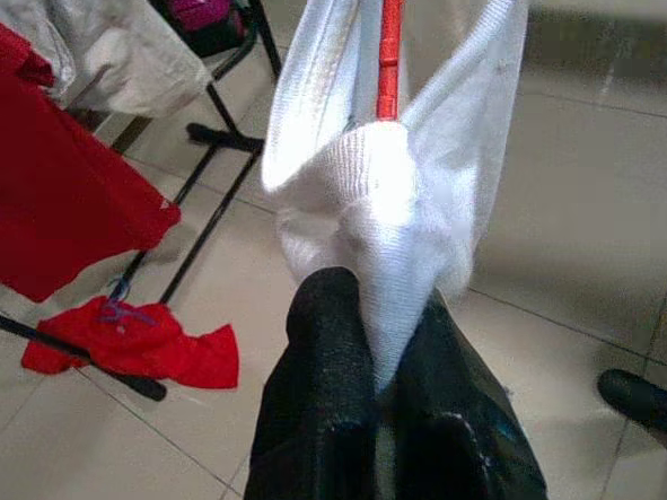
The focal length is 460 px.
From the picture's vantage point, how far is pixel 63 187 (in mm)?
722

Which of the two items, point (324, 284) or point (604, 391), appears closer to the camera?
point (324, 284)

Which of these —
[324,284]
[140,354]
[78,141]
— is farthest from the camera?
[140,354]

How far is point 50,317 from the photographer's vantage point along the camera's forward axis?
1.064m

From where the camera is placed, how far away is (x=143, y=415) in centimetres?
90.1

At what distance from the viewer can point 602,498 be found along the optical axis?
68.8 cm

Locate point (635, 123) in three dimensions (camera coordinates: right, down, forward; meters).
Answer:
(0.649, -0.272, 0.985)

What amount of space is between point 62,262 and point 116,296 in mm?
194

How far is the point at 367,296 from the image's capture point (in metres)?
0.064

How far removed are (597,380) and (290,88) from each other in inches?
32.59

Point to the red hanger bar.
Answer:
[389, 54]

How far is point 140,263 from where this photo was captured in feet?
3.550

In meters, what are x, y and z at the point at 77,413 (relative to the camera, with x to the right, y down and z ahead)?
(-0.535, 0.342, 0.935)

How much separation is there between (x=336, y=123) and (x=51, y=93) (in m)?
0.679

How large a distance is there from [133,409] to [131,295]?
0.264 m

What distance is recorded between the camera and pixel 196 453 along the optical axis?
2.775 feet

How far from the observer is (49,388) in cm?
97.7

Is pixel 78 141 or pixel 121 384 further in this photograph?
pixel 121 384
